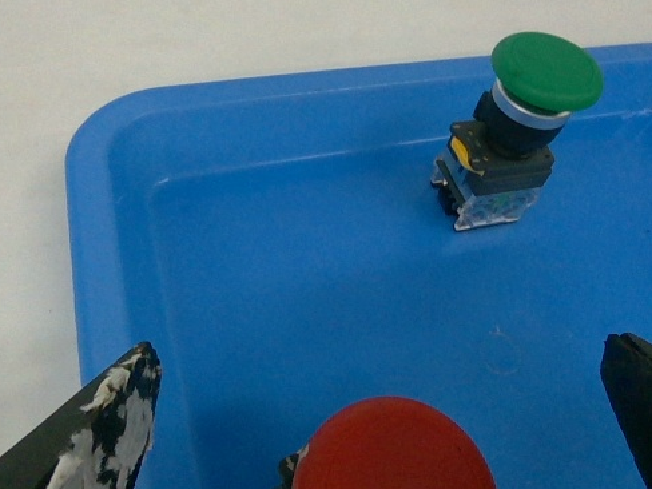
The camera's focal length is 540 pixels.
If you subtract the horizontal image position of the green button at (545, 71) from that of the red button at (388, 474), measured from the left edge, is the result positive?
no

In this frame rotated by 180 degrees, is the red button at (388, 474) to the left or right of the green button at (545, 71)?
right

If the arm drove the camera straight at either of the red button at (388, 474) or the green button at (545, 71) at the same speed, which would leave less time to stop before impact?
the red button

